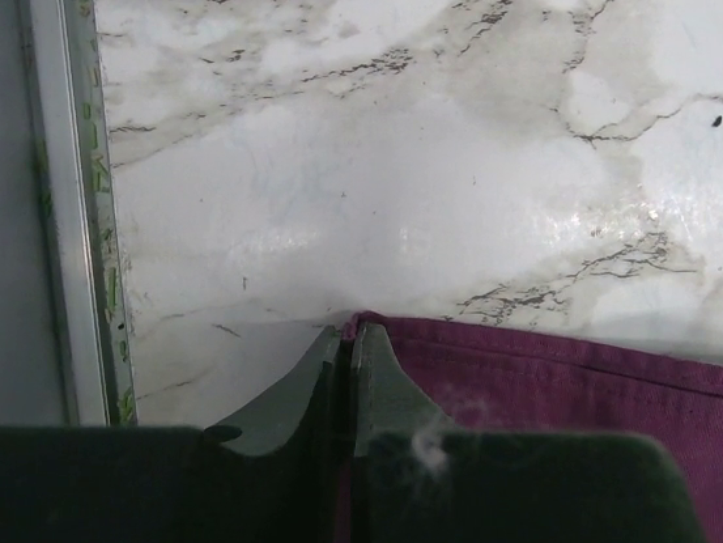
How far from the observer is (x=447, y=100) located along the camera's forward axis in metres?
0.147

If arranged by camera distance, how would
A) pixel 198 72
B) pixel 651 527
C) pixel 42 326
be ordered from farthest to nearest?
pixel 42 326
pixel 198 72
pixel 651 527

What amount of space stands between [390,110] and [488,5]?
4.1 centimetres

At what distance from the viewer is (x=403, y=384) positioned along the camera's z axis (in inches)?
3.84

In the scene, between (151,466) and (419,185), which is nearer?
(151,466)

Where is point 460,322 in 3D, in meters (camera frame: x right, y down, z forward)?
(0.030, 0.015, 0.154)

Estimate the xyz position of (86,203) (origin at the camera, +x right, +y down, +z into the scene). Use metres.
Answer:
(-0.089, -0.022, 0.168)

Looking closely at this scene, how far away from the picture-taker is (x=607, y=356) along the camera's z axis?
15.4 cm

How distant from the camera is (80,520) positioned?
0.030 m

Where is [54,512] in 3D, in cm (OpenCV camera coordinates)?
(-1.8, 1.4, 3.1)

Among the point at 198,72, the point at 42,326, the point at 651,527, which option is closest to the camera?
the point at 651,527

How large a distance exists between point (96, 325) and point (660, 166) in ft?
0.611

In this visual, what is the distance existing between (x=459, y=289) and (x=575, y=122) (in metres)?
0.060

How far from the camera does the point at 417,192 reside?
150mm

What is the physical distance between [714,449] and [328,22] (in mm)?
174

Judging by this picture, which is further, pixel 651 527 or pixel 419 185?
pixel 419 185

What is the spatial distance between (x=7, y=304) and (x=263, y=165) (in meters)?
0.090

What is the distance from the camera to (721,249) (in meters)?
0.153

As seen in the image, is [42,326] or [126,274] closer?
[126,274]

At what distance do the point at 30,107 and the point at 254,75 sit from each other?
0.079 metres

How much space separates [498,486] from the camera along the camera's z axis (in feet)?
0.101

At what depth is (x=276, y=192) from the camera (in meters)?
0.149

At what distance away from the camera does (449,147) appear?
14.9 centimetres
